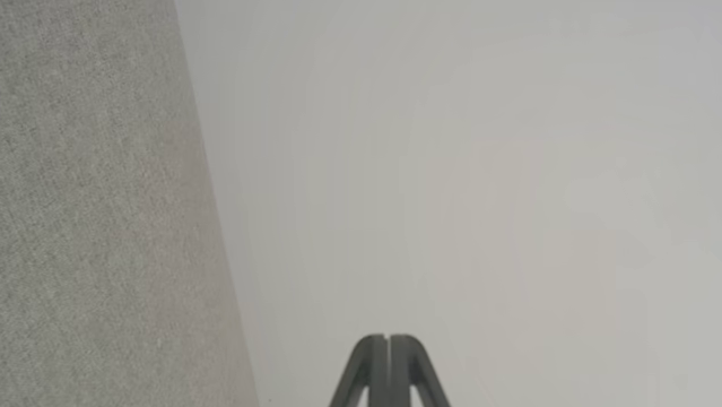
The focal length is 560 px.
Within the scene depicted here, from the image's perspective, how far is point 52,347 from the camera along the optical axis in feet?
0.693

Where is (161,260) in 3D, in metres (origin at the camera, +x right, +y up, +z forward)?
(-0.109, -0.031, 0.307)

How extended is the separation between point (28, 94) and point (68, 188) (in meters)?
0.038

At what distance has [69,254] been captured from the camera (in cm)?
22.7

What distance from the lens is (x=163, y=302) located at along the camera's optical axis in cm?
30.6

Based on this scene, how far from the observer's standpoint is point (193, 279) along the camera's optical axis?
1.158 feet

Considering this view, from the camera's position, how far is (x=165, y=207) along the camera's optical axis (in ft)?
1.048

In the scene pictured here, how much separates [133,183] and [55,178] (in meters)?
0.062

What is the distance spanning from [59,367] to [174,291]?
109 millimetres

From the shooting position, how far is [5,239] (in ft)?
0.634

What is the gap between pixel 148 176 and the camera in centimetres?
30.3

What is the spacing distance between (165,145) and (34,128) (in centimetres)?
11.5

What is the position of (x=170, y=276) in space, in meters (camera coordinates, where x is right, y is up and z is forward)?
(-0.108, -0.042, 0.317)

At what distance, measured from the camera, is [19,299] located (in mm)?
197

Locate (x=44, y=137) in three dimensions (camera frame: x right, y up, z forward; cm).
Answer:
(-12.0, 2.5, 21.9)

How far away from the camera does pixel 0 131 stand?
19.8cm
